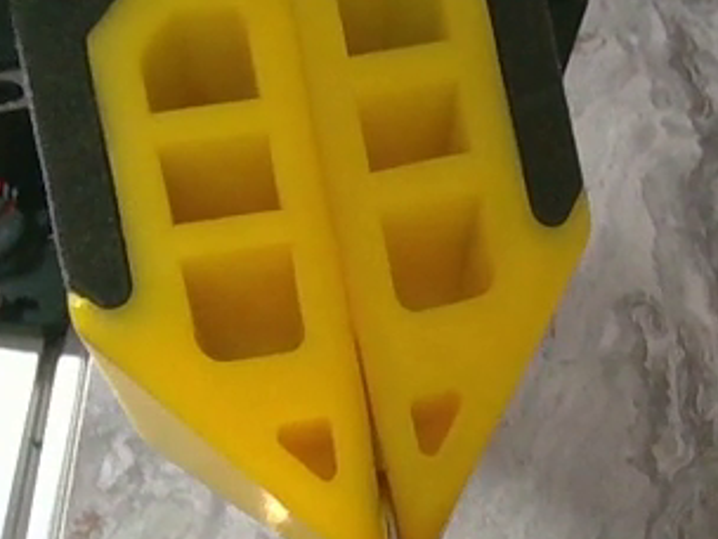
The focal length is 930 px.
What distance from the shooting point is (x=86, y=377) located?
0.402 metres

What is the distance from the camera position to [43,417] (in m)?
0.389

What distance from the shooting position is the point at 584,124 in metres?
0.549

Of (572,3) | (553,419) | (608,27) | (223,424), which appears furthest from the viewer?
(608,27)

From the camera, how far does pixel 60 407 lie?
1.279 ft

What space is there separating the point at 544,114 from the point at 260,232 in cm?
3.0

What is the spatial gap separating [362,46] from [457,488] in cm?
4.6

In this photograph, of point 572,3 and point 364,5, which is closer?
point 364,5

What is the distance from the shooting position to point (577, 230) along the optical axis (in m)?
0.090

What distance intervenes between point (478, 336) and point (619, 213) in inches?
17.79

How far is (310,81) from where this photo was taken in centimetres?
8.9

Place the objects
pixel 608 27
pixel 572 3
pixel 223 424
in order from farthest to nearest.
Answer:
1. pixel 608 27
2. pixel 572 3
3. pixel 223 424

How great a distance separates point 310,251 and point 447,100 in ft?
0.068

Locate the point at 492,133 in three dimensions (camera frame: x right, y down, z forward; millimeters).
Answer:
(13, -13, 90)

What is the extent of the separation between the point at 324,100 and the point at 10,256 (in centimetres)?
36.1

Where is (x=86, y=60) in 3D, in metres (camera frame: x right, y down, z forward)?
(-0.026, -0.020, 0.088)

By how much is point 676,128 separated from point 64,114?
0.533 meters

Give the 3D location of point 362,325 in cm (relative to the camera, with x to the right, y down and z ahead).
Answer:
(0.0, 0.5, 8.7)

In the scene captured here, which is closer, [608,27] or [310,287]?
[310,287]

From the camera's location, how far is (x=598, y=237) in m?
0.504

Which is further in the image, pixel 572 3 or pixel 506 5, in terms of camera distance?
pixel 572 3

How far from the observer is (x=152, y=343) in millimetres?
84

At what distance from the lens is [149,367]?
8.4 cm
